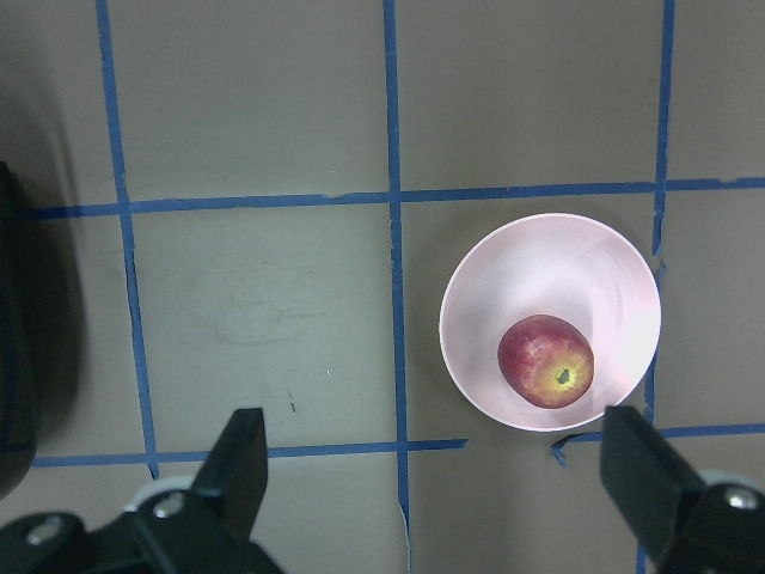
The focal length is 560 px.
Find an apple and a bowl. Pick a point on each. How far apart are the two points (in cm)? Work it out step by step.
Apple: at (545, 359), depth: about 45.1 cm
Bowl: at (564, 266), depth: about 50.8 cm
Gap across the image: about 8.4 cm
Depth gap = 50.8 - 45.1 = 5.7 cm
Distance = sqrt(gap across the image^2 + depth gap^2) = sqrt(8.4^2 + 5.7^2) = 10.2 cm
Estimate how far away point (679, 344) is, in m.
0.530
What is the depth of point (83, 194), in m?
0.489
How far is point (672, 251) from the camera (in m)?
0.514
